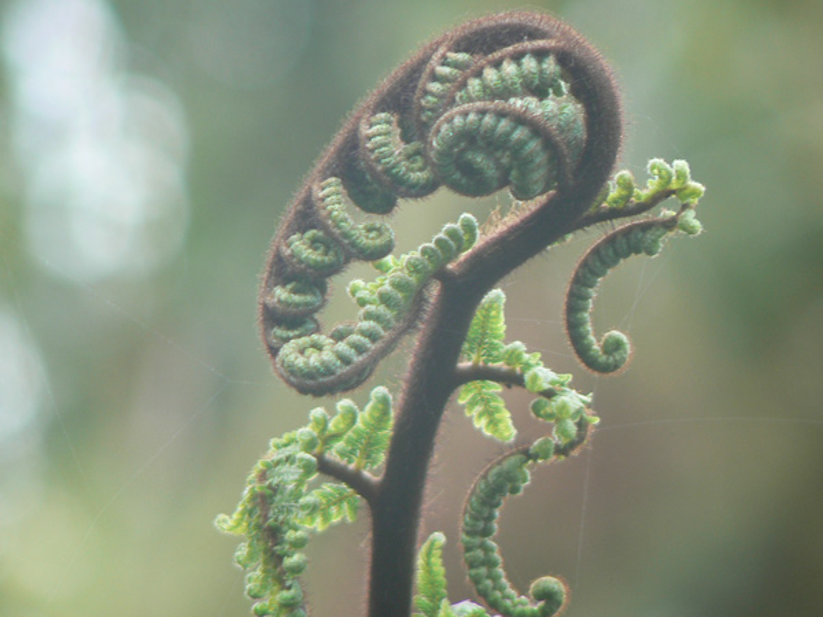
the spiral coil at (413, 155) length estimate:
8.9 centimeters
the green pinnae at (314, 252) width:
0.9 centimeters
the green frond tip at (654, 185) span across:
0.8 centimeters
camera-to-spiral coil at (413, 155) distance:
23.6 centimeters
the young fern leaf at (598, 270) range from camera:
23.8 centimeters
